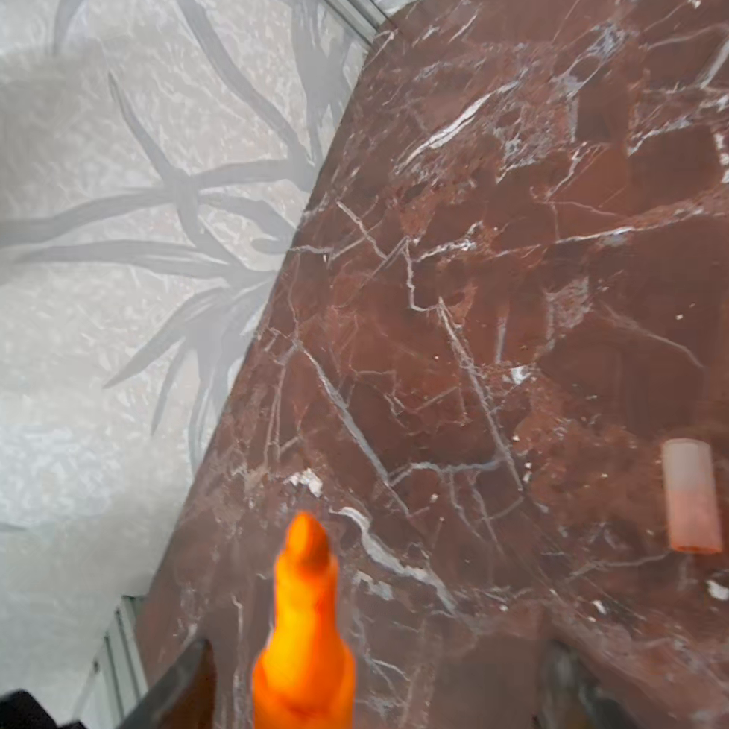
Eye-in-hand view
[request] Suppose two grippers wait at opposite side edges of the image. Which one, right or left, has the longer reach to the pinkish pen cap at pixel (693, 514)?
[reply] Left
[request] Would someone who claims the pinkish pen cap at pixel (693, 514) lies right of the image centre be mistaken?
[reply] No
